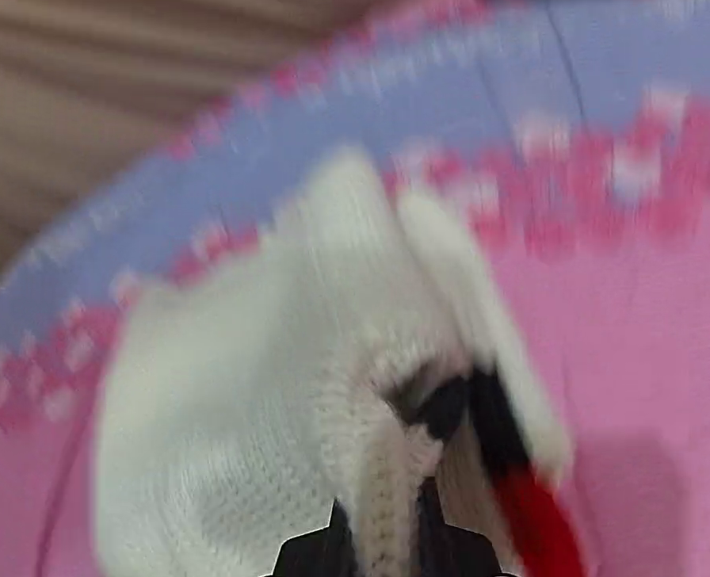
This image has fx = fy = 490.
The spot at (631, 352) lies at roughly 7.9 in from the camera.
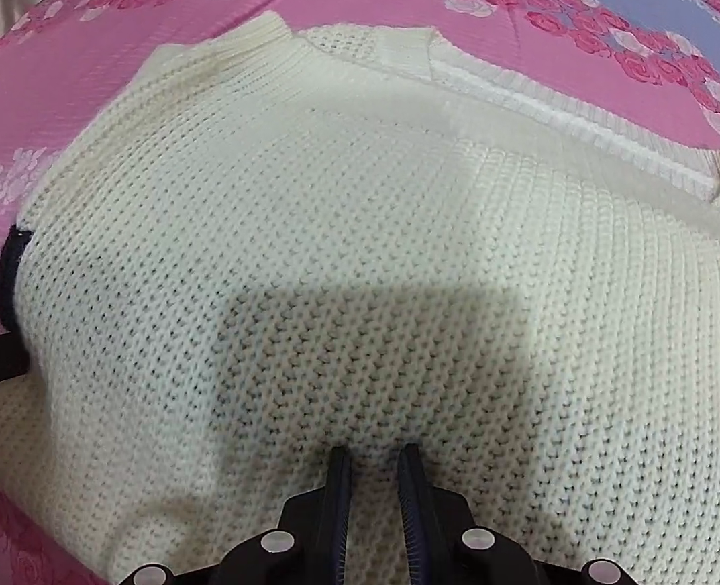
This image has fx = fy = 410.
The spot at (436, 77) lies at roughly 7.3 in from the camera.
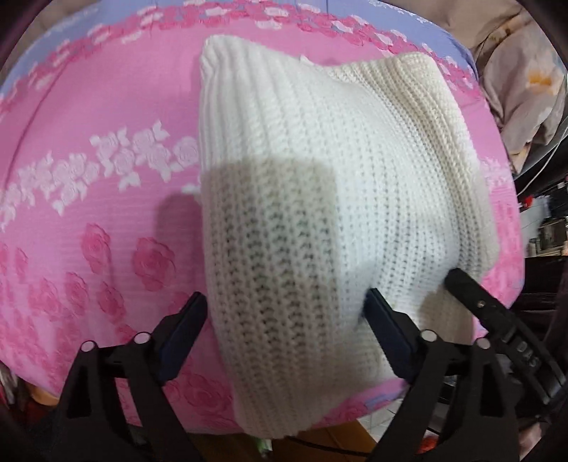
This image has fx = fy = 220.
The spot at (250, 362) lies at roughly 3.5 in from the camera.
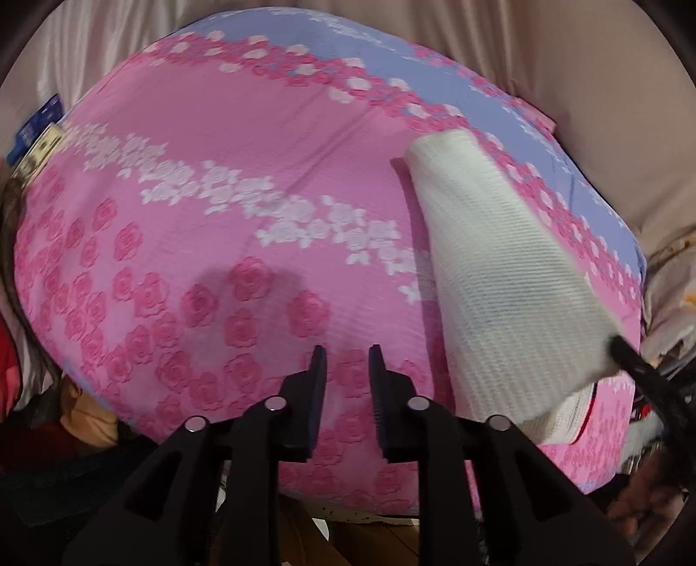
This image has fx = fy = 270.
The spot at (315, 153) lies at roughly 9.7 in from the camera.
